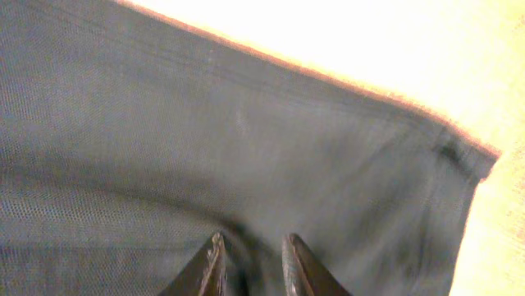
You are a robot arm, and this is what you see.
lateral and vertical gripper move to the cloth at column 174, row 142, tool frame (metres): left: 0.04 / up: 0.02
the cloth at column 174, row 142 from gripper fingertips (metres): 0.06
